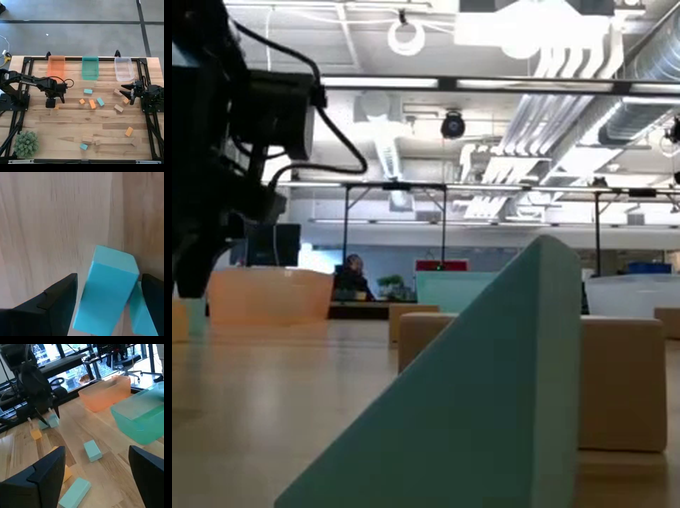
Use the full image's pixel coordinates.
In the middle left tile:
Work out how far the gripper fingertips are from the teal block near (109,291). 0.6 in
